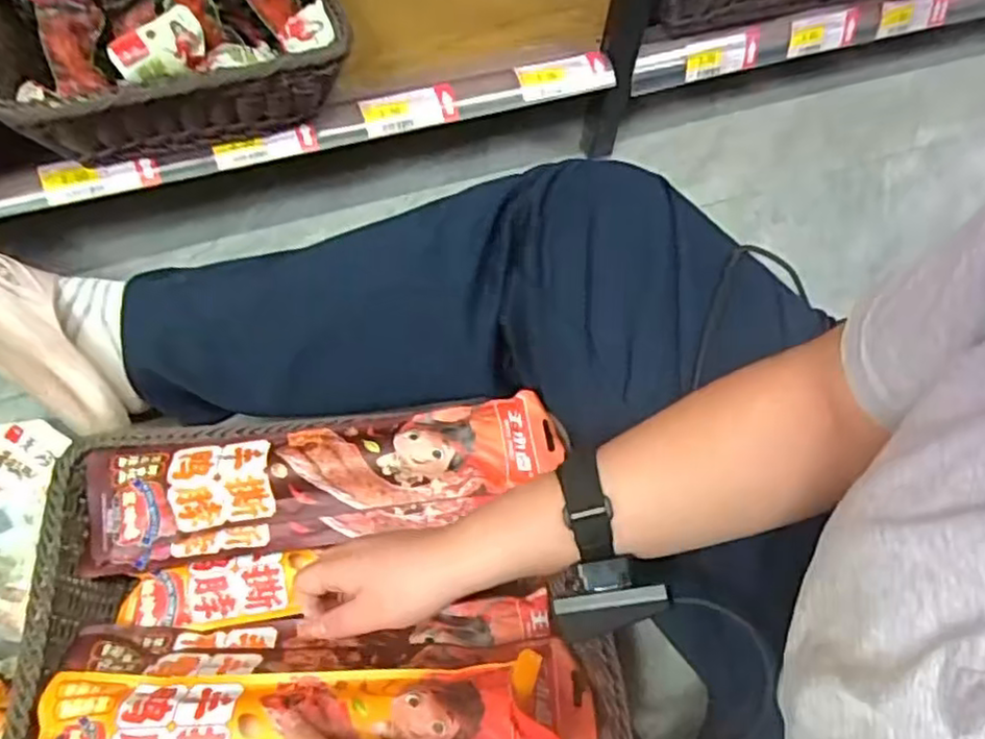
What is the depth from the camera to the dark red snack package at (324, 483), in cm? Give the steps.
Opposite edges: (86, 510), (565, 450)
Actual size parallel to the image plane ≈ 37.2 cm
Size in the image = sqrt((565 - 86)^2 + (510 - 450)^2) = 483 px
Focal length ≈ 700 px
Depth = focal length * actual size / size in the image = 700 * 37.2 / 483 = 53.9 cm
